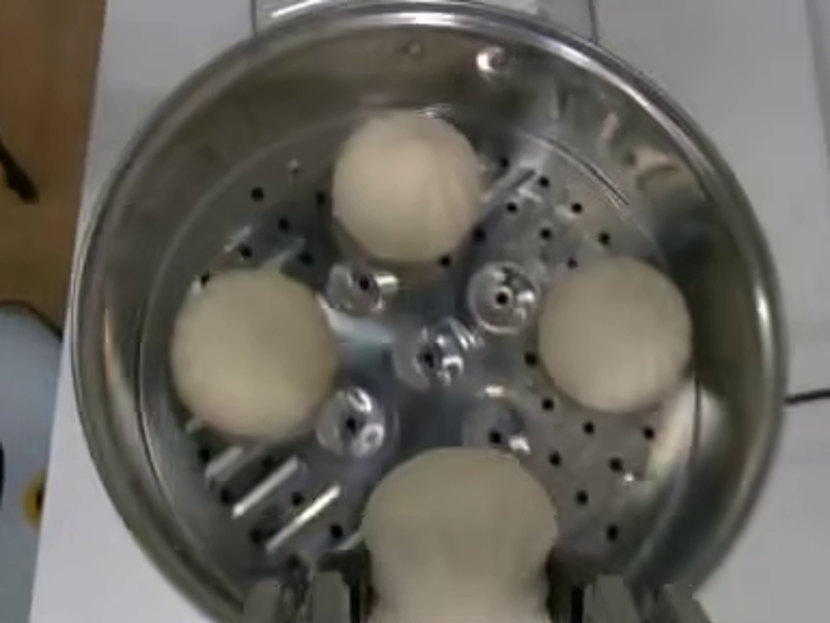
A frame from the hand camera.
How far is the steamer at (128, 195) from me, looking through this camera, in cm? The steamer at (128, 195) is at a depth of 29.4 centimeters.
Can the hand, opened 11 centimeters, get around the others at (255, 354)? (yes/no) Yes
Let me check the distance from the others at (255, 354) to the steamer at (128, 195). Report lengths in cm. Measured point to point, the others at (255, 354) and the steamer at (128, 195) are 8.3 centimeters apart.
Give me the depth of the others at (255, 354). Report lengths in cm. The others at (255, 354) lies at roughly 30.6 centimeters from the camera.
